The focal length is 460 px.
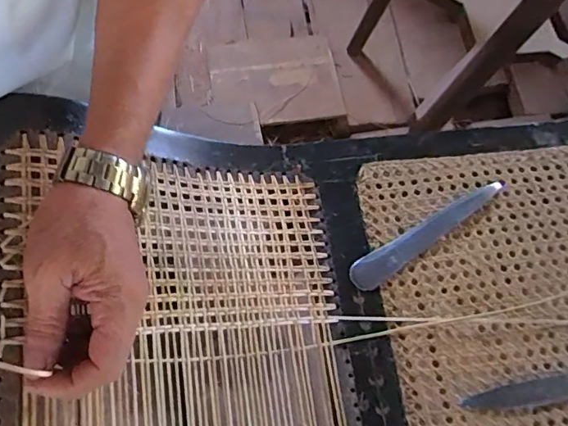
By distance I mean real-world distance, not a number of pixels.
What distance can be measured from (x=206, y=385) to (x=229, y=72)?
3.951ft

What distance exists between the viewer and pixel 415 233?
0.503m

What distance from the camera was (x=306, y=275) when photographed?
0.462 meters

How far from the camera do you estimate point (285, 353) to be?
1.386 feet

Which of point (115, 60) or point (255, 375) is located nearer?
point (115, 60)

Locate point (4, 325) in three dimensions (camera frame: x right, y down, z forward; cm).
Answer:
(-18.5, 7.5, 27.5)

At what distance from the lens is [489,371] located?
47.0cm

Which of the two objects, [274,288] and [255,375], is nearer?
[255,375]

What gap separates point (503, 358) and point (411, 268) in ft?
0.365

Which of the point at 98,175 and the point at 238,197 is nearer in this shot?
the point at 98,175

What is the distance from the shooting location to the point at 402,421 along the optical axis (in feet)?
1.448

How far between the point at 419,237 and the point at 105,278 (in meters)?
0.342

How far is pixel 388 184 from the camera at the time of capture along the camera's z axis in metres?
0.515

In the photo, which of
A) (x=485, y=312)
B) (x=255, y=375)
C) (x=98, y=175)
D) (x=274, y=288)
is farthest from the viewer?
(x=485, y=312)

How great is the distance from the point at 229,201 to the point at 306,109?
1.055 meters

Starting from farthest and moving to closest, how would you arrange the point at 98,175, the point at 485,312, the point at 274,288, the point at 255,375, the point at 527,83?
1. the point at 527,83
2. the point at 485,312
3. the point at 274,288
4. the point at 255,375
5. the point at 98,175

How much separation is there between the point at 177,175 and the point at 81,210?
0.550 ft

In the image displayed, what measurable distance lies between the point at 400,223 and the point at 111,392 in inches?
12.76

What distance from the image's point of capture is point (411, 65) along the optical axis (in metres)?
1.566

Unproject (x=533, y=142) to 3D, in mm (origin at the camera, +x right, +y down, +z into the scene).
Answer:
(256, -73, 561)

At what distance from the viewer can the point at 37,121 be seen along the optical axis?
33.4 centimetres

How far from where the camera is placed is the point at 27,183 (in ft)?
1.025

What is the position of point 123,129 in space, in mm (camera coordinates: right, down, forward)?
(-101, -52, 278)
